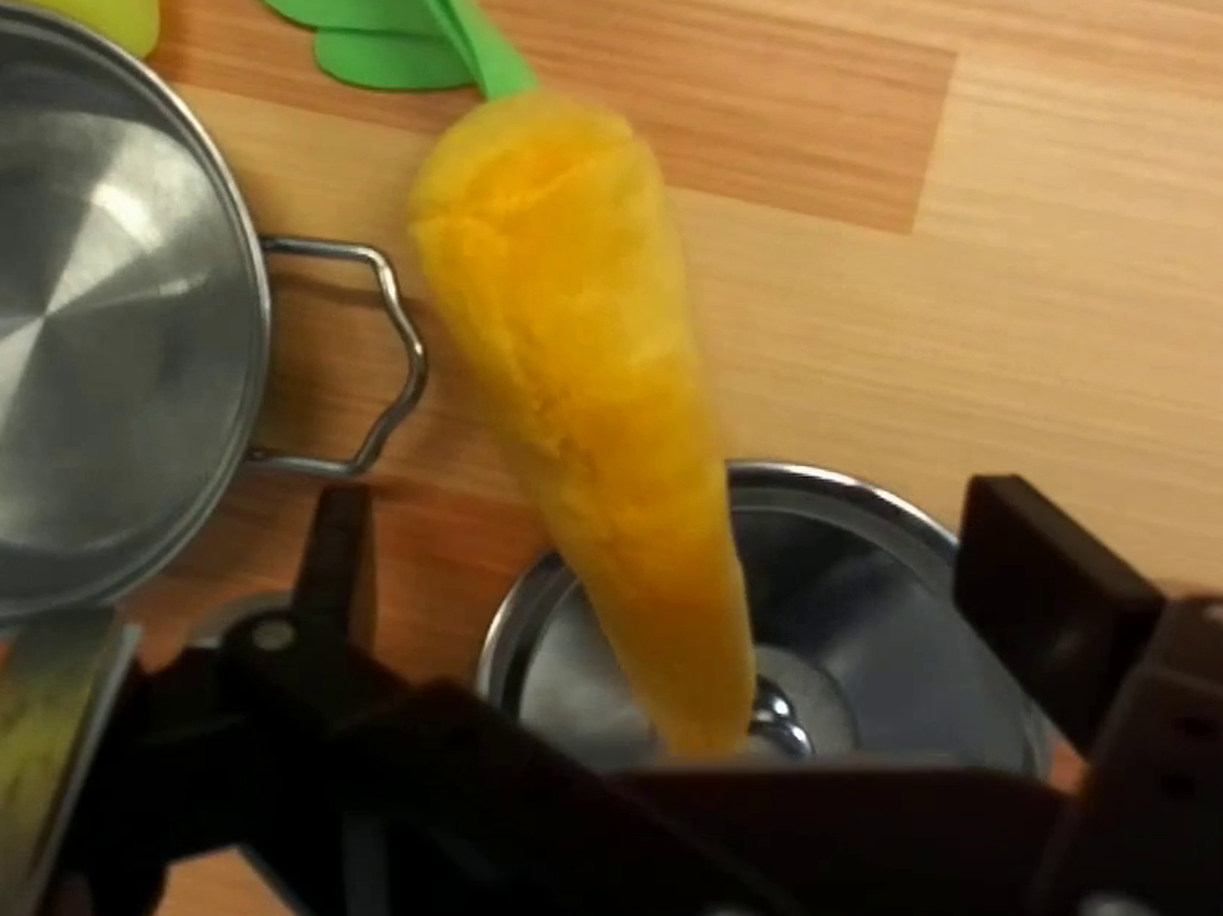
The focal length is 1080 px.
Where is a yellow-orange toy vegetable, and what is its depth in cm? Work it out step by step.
Pixel: (543, 232)
Opposite edges: (510, 459), (706, 394)
Size in the image = √((706 − 510)² + (459 − 394)²) = 206 px
True size ≈ 3.3 cm
Depth = focal length × true size / size in the image = 1080 × 3.3 / 206 = 17.3 cm
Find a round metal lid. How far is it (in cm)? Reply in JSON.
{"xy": [884, 685], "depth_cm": 20.3}
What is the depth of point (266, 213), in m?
0.208
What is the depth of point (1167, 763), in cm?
8.9
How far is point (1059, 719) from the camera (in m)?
0.136
